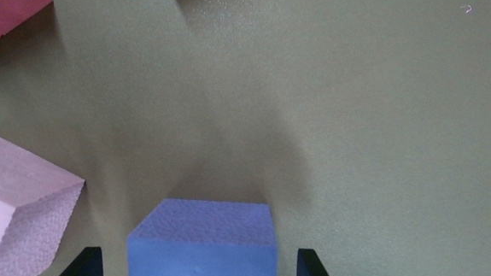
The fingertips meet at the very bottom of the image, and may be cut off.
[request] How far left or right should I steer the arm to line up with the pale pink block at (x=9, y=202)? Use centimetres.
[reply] I'd say 8 centimetres to the left.
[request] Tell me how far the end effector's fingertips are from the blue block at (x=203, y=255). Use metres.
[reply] The gap is 0.04 metres.
